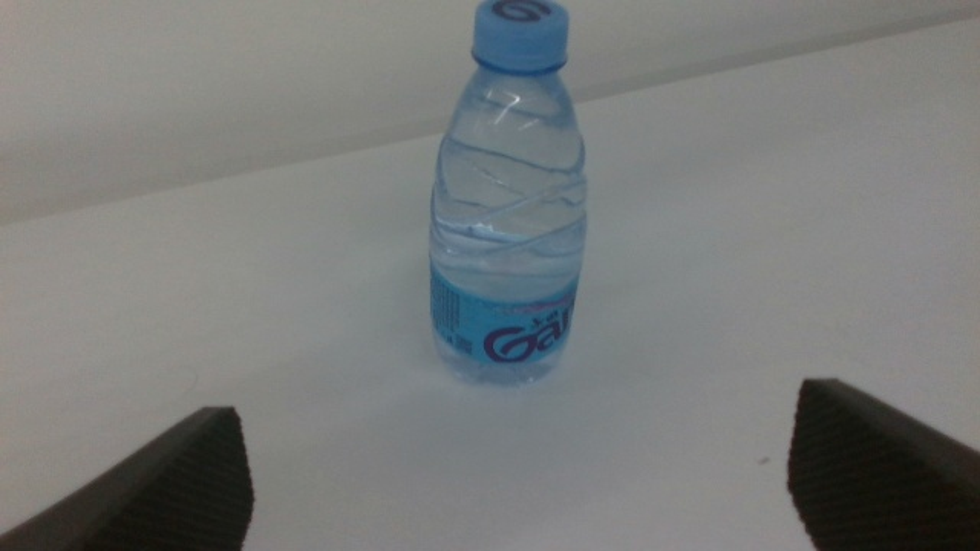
How far is the bottle from where the fingertips are, in cm?
15.4 cm
